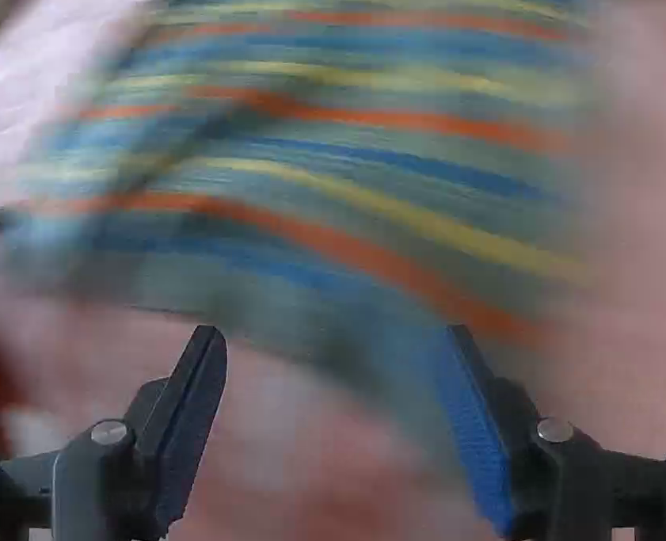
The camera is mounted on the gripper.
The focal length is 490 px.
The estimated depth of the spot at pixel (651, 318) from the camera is 15.1cm.
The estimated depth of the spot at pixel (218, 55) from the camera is 30.4cm.
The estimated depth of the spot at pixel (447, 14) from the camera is 25.1cm.
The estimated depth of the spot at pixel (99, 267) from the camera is 25.7cm.
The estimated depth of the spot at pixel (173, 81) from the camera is 30.7cm.
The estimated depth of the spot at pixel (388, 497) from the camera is 16.5cm.
